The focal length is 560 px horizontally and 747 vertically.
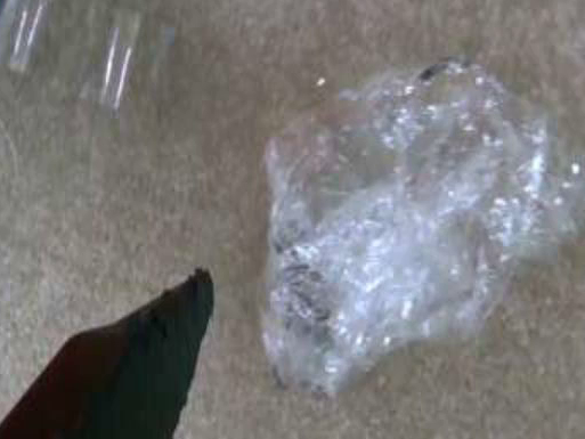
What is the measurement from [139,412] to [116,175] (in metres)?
0.227

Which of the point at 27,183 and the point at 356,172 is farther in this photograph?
the point at 27,183

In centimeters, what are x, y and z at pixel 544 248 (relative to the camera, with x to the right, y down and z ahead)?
(10.5, 0.8, 21.9)

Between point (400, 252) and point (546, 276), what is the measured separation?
2.66 inches

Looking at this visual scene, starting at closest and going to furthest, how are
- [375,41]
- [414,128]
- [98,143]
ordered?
1. [414,128]
2. [375,41]
3. [98,143]

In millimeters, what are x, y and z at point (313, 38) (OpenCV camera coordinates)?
(12, -65, 279)

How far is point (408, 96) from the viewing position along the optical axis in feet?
0.645

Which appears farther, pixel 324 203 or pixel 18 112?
pixel 18 112

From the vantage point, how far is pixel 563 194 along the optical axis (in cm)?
22.0

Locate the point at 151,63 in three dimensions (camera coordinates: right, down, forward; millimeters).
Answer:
(-70, -60, 313)

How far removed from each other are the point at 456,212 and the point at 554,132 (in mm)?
62

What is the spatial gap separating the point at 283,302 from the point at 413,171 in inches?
2.39

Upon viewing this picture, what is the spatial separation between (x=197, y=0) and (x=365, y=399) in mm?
175

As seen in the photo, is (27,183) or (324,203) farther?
(27,183)

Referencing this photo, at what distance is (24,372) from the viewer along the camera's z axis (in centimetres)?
31.3

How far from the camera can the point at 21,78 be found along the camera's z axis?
34.2 centimetres

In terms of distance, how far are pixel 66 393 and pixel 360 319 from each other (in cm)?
13.3

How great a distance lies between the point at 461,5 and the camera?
254 millimetres

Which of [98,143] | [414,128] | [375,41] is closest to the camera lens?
[414,128]

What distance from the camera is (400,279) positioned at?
0.205 meters

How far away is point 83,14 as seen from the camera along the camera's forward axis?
1.091 ft

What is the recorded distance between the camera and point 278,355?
0.710 ft

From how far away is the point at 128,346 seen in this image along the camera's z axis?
0.097 m
